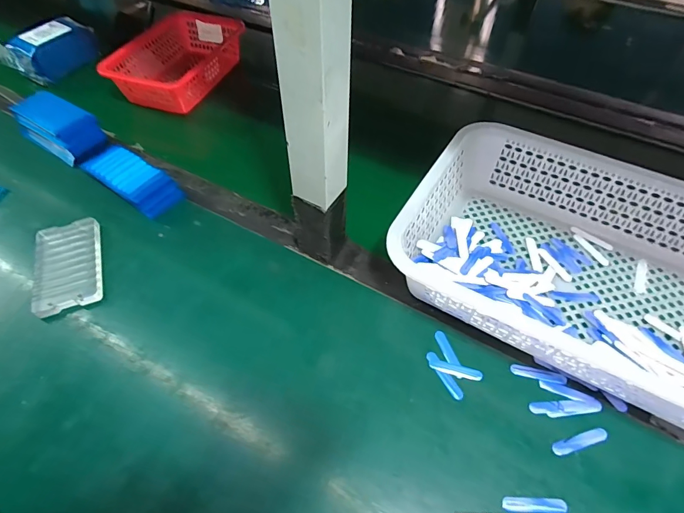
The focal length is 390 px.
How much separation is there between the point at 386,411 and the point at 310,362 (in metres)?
0.089

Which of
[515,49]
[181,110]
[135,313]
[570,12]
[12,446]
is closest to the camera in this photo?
[12,446]

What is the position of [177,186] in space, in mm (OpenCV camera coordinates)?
(-214, -91, 513)

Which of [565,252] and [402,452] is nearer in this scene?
[402,452]

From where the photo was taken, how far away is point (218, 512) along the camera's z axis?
315 millimetres

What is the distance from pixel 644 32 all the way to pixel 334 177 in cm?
97.8

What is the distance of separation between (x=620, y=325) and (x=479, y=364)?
0.532 feet

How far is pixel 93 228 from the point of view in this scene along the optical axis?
0.478 m

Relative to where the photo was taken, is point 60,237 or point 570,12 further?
point 570,12

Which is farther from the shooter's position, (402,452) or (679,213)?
(679,213)

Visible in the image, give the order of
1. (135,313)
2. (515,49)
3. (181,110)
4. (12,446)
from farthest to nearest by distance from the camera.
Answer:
(515,49), (181,110), (135,313), (12,446)

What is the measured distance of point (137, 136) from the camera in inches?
28.46

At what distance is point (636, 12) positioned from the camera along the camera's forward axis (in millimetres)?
897

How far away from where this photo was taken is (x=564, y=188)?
1.588ft

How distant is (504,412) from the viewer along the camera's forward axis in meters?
0.359

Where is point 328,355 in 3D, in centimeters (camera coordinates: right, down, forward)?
(-1.4, 10.1, 39.7)

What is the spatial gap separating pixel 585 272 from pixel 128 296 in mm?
518

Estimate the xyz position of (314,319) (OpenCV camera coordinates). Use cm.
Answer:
(-2.9, 6.9, 42.1)

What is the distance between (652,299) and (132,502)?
55.2cm

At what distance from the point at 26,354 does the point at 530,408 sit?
500mm

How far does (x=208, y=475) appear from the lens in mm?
331

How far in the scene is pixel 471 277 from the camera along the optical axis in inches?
16.99

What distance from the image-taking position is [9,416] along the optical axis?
35.4cm
